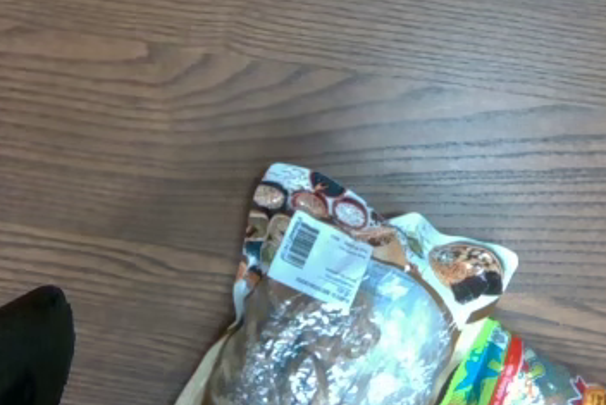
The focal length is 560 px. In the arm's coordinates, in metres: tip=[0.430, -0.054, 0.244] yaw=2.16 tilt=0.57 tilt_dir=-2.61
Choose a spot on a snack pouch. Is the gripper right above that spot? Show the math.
Snack pouch: at (369, 292)
Where the gripper would land: (345, 225)
Error right in the picture ~ 0.014 m
Error up in the picture ~ -0.036 m
Picture right, in the arm's axes = (cos(yaw), sin(yaw)) = (cos(2.16), sin(2.16)) = (-0.556, 0.831)
Picture up, in the arm's axes = (-sin(yaw), cos(yaw)) = (-0.831, -0.556)
Move = error right * picture right + error up * picture up = 0.014 * (-0.556, 0.831) + (-0.036) * (-0.831, -0.556) = (0.022, 0.032) m
Target = tip + move = (0.430, -0.054) + (0.022, 0.032) = (0.452, -0.022) m
Distance to move = sqrt(0.022**2 + 0.032**2) = 0.039 m
Lined up (within 0.02 m)? 0.039 >= 0.02, so no
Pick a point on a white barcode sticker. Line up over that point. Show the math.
White barcode sticker: at (319, 264)
Where the gripper would land: (345, 225)
Error right in the picture ~ -0.014 m
Error up in the picture ~ -0.021 m
Picture right, in the arm's axes = (cos(yaw), sin(yaw)) = (cos(2.16), sin(2.16)) = (-0.556, 0.831)
Picture up, in the arm's axes = (-sin(yaw), cos(yaw)) = (-0.831, -0.556)
Move = error right * picture right + error up * picture up = -0.014 * (-0.556, 0.831) + (-0.021) * (-0.831, -0.556) = (0.025, 0.000) m
Target = tip + move = (0.430, -0.054) + (0.025, 0.000) = (0.455, -0.054) m
Distance to move = sqrt(0.025**2 + 0.000**2) = 0.025 m
Already lined up (within 0.02 m)? 0.025 >= 0.02, so no
